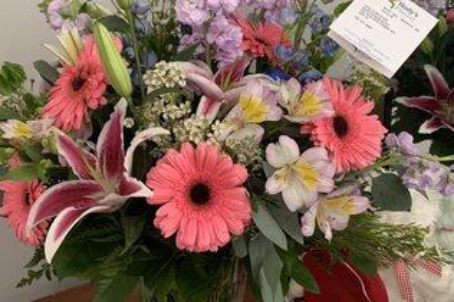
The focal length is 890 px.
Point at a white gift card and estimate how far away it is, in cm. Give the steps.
Pixel: (381, 28)
Edge pixels: (329, 32), (437, 20)
Span in pixels = sqrt((437 - 329)^2 + (32 - 20)^2) = 109 px
Physical span ≈ 11.6 cm
Distance from the camera = focal length * physical span / span in pixels = 890 * 11.6 / 109 = 94.7 cm
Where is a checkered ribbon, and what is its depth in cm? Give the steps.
Pixel: (408, 281)
Edge pixels: (398, 285), (437, 262)
Span in pixels = sqrt((437 - 398)^2 + (285 - 262)^2) = 45 px
Physical span ≈ 5.8 cm
Distance from the camera = focal length * physical span / span in pixels = 890 * 5.8 / 45 = 114.7 cm
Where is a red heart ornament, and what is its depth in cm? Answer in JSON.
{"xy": [341, 298], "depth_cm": 115.3}
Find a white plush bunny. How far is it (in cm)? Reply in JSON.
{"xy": [418, 285], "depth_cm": 114.8}
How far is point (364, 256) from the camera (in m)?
0.959
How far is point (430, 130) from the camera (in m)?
1.141
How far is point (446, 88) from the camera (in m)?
1.158
